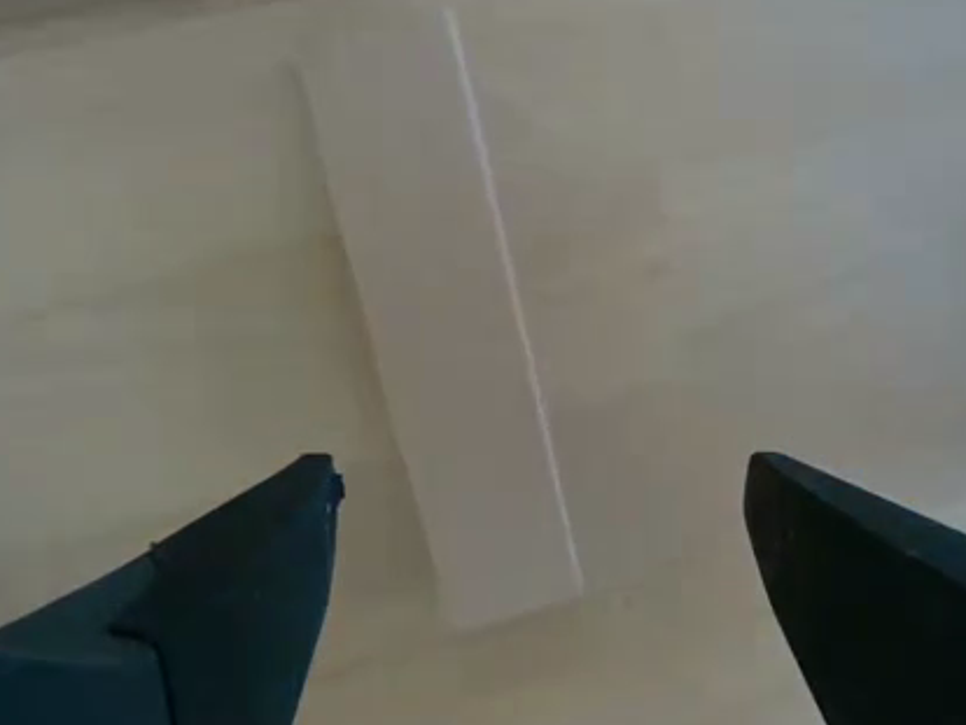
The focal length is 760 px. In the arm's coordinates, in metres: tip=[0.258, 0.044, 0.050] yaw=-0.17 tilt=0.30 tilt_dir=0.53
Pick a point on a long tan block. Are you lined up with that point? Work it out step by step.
Long tan block: at (439, 315)
Where the gripper would land: (451, 406)
Gap right in the image ~ -0.003 m
Gap up in the image ~ 0.020 m
Image right, in the arm's axes = (cos(yaw), sin(yaw)) = (cos(-0.17), sin(-0.17)) = (0.986, -0.169)
Image up, in the arm's axes = (-sin(yaw), cos(yaw)) = (0.169, 0.986)
Move = gap right * image right + gap up * image up = -0.003 * (0.986, -0.169) + 0.020 * (0.169, 0.986) = (0.000, 0.020) m
Goal = tip + move = (0.258, 0.044) + (0.000, 0.020) = (0.258, 0.064) m
Length of the move = sqrt(0.000**2 + 0.020**2) = 0.02000 m
Lined up (within 0.02 m)? 0.02000 >= 0.02, so no
